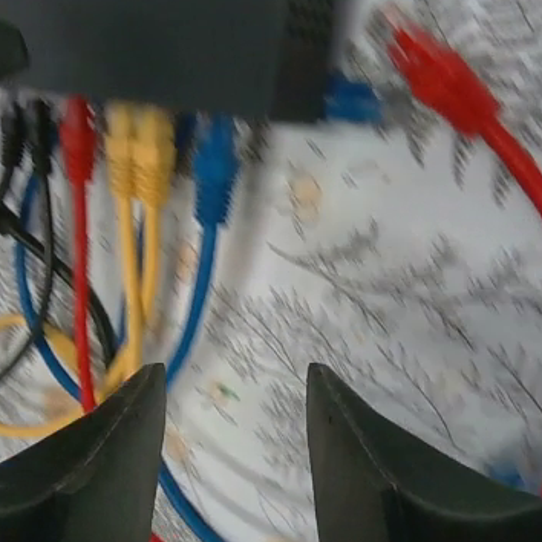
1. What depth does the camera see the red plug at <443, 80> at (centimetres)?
16.0 centimetres.
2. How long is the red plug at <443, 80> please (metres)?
It measures roughly 0.038 metres.
